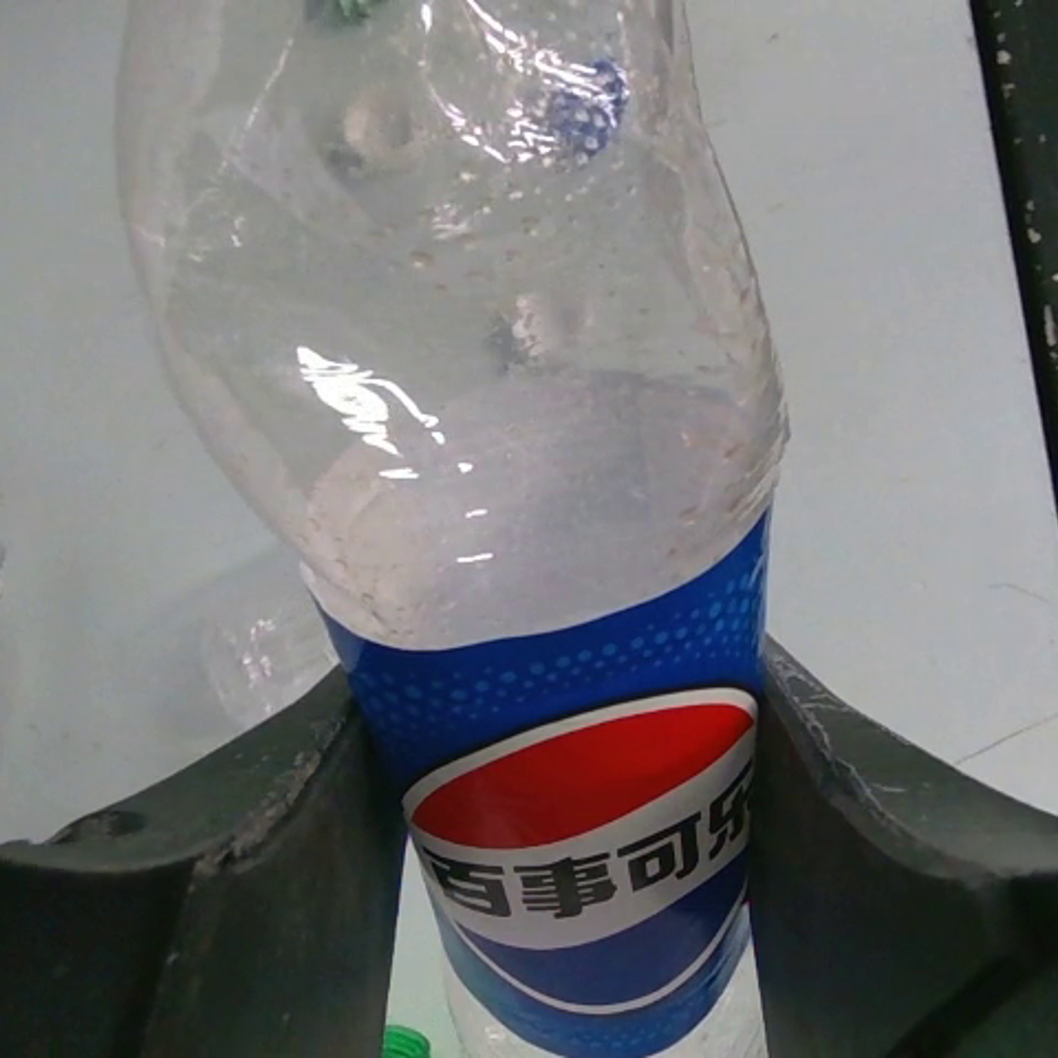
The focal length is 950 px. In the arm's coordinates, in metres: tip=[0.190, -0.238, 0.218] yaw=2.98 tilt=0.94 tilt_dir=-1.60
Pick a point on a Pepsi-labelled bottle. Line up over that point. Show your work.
Pepsi-labelled bottle: at (450, 430)
Going straight down, the gripper lands at: (581, 643)
Offset right in the picture ≈ 0.001 m
Offset up in the picture ≈ 0.024 m
Picture right, in the arm's axes = (cos(yaw), sin(yaw)) = (cos(2.98), sin(2.98)) = (-0.987, 0.161)
Picture up, in the arm's axes = (-sin(yaw), cos(yaw)) = (-0.161, -0.987)
Move = offset right * picture right + offset up * picture up = 0.001 * (-0.987, 0.161) + 0.024 * (-0.161, -0.987) = (-0.005, -0.024) m
New position = tip + move = (0.190, -0.238) + (-0.005, -0.024) = (0.185, -0.262) m
Length of the move = sqrt((-0.005)^2 + (-0.024)^2) = 0.025 m
Lined up to begin with (within 0.02 m)? 0.025 >= 0.02, so no
